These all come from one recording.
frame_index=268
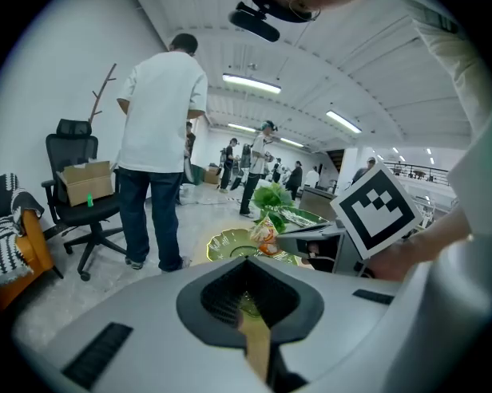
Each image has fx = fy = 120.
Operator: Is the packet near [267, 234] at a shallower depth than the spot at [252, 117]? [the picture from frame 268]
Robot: Yes.
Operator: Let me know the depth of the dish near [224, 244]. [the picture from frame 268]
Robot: 0.28m.
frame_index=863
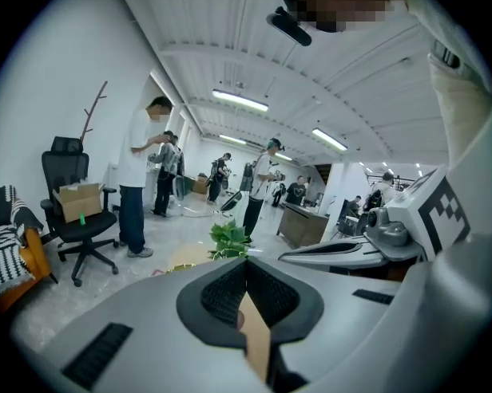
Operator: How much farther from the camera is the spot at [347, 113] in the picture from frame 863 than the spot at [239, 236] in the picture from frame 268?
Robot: 1.41m.
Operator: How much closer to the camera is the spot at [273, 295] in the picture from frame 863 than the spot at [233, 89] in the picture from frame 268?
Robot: 2.54m.
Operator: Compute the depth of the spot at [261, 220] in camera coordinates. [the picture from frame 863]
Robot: 3.30m.
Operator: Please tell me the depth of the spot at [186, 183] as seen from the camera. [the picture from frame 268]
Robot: 2.48m.
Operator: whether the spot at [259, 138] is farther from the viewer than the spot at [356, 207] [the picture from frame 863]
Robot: Yes.
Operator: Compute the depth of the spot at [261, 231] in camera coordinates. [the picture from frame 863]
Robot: 2.56m.
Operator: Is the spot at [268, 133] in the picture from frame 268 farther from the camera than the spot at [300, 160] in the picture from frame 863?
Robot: No.
